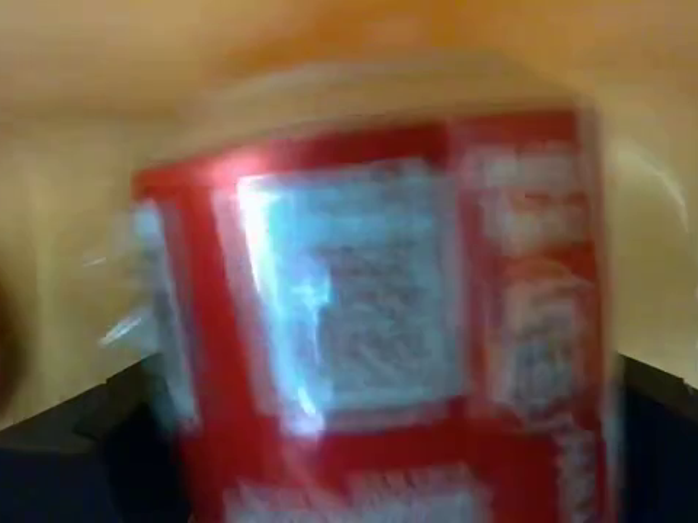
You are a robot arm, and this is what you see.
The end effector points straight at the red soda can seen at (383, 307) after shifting 0.005 m to the left and 0.032 m up.
